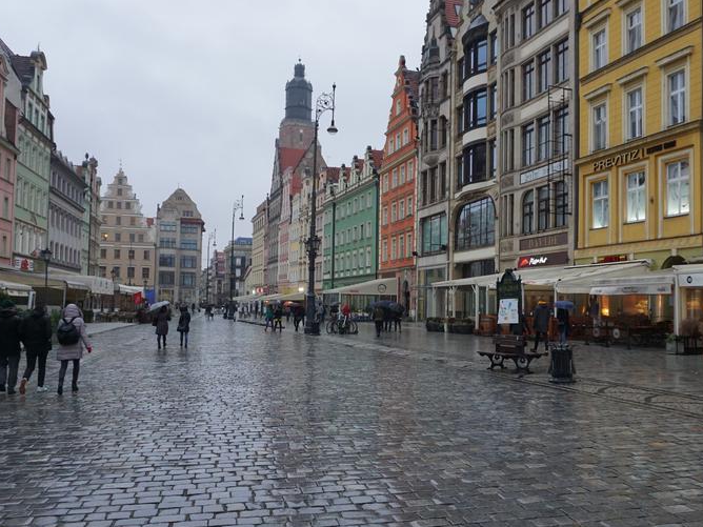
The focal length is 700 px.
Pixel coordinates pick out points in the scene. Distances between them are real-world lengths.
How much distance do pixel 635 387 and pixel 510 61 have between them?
2878 cm

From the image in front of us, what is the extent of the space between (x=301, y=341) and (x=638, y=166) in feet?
52.5

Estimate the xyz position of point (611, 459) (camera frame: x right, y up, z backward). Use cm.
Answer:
(265, -199, -688)

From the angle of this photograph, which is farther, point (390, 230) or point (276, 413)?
point (390, 230)

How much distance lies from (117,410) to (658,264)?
2289 cm

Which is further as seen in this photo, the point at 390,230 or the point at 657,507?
the point at 390,230

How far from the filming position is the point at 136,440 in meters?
8.16

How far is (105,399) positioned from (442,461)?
22.8 feet

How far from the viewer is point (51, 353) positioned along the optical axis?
73.1 ft

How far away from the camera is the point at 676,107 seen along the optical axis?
26.9 m

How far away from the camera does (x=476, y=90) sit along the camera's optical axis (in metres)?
41.3

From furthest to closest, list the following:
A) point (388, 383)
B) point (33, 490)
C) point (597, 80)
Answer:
point (597, 80) > point (388, 383) > point (33, 490)

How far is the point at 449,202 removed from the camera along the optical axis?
1774 inches

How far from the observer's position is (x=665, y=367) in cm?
1679

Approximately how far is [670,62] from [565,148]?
6.98 meters

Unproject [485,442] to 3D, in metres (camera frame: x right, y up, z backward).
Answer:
(1.53, -2.04, -7.81)

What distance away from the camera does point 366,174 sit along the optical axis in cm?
6702

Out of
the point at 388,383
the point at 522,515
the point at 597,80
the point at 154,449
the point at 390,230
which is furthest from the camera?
the point at 390,230

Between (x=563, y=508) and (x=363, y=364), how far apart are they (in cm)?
1333

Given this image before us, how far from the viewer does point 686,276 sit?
20.9m

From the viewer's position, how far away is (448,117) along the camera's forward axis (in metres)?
45.8

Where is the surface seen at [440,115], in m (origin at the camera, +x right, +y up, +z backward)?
(6.06, 10.03, -47.18)

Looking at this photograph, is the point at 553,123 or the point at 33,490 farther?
the point at 553,123
